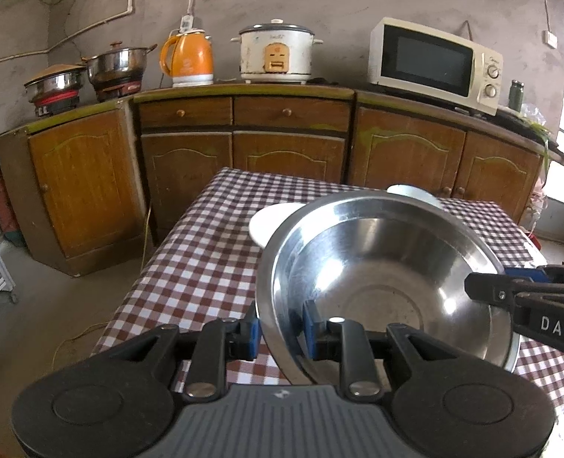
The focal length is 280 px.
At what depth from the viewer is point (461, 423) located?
3.9 cm

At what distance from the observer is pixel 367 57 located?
1045 millimetres

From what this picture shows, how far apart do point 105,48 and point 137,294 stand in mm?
1615

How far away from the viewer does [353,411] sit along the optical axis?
0.050 metres

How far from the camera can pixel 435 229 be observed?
183 mm

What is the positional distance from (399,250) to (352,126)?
71.8cm

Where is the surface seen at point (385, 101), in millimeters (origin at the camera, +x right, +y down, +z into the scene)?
(307, -383, 726)

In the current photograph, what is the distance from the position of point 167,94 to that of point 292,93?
1.392 feet

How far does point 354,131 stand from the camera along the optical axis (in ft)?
2.633

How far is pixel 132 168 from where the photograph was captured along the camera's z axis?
3.095 ft

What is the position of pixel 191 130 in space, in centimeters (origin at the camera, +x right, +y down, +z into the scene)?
(-30.8, -34.1, 87.7)

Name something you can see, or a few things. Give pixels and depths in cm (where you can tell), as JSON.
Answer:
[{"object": "big steel bowl", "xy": [378, 273], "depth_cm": 19.1}, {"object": "checked worktop", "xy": [196, 251], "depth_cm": 45.7}, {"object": "white plate", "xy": [270, 222]}]

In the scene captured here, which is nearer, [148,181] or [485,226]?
[485,226]

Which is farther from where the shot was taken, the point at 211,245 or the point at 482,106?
the point at 482,106

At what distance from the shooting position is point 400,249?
0.192 metres

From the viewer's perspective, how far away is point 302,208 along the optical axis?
0.580ft

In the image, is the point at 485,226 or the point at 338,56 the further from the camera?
the point at 338,56

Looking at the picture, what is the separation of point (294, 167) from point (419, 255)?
74.6 centimetres
